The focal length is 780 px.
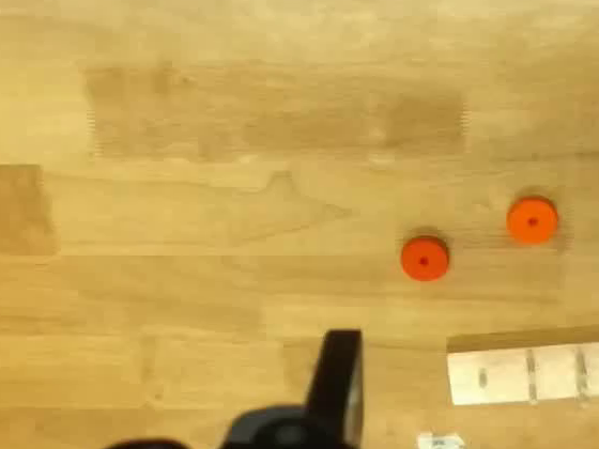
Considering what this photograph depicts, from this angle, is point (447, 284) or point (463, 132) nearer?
point (463, 132)

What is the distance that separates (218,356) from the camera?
2.243 feet

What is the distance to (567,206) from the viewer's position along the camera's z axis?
1.859 ft

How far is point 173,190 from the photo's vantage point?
0.622 metres

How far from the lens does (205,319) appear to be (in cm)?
66.9

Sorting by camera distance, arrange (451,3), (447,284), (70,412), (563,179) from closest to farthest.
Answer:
(451,3) → (563,179) → (447,284) → (70,412)

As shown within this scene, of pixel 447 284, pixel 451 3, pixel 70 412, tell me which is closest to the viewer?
pixel 451 3

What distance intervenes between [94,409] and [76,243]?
0.169 meters

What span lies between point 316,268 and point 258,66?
0.537 feet

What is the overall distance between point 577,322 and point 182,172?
1.084 ft

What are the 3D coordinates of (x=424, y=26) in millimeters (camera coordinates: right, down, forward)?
(85, -135, 534)

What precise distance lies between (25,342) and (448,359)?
36.2 centimetres

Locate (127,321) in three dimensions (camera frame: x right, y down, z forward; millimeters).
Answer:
(-141, 82, 684)

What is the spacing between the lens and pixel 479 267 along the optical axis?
0.602 meters

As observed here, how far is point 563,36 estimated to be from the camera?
517 mm

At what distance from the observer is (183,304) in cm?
66.7

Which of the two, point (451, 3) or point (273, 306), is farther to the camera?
point (273, 306)

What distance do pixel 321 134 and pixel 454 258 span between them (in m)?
0.140

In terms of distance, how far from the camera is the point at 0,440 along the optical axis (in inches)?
30.29

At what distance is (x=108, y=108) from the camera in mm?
603

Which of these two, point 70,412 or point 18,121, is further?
point 70,412

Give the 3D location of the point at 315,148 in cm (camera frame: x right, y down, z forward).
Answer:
(1.3, -5.6, 58.5)

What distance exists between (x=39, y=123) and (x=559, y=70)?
379mm
